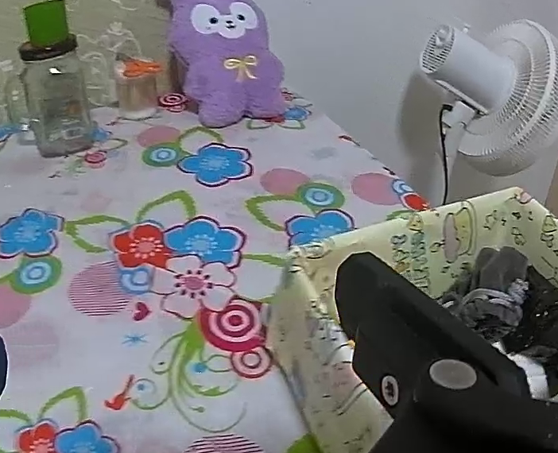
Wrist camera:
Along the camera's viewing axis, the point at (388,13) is 802 mm out.
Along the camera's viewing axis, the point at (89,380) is 306 mm out.
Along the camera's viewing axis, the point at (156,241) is 427 mm out.
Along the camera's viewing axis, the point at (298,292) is 251 mm out.
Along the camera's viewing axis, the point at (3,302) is 355 mm out.
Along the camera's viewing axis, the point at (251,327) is 354 mm out.
